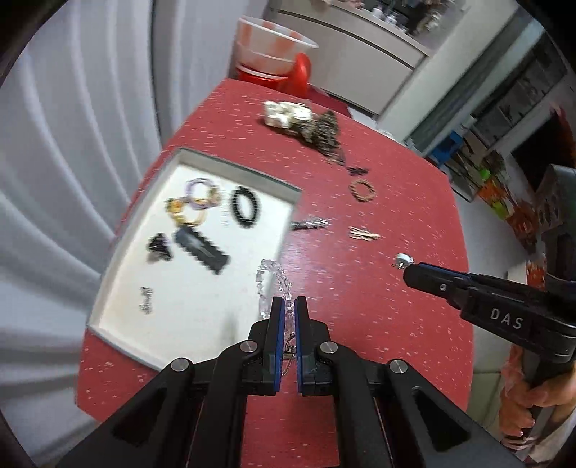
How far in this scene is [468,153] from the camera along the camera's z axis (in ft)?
4.989

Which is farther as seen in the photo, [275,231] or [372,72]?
[372,72]

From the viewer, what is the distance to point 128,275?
0.237 m

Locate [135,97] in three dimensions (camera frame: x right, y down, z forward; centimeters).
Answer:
(-35.4, -34.0, 33.0)

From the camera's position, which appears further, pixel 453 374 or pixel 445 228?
pixel 445 228

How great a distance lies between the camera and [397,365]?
61mm

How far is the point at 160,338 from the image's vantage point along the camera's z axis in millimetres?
223

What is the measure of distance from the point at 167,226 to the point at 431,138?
1.881m

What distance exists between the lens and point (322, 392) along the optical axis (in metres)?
0.061

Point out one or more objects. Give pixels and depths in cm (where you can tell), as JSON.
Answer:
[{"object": "black bracelet", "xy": [245, 208]}, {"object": "white tray", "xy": [108, 274], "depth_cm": 20.9}, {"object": "clear bead bracelet", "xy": [271, 284]}]

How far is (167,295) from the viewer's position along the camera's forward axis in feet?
0.804

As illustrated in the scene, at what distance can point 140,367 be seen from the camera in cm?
20.0

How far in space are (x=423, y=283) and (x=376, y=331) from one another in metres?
0.202

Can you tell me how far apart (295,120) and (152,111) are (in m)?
0.386

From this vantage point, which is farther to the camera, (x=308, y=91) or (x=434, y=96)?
(x=434, y=96)

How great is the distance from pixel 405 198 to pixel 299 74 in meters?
0.642

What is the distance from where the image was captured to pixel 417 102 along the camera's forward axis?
4.099 ft

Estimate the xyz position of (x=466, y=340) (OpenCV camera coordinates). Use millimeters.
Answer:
(426, 229, 370)
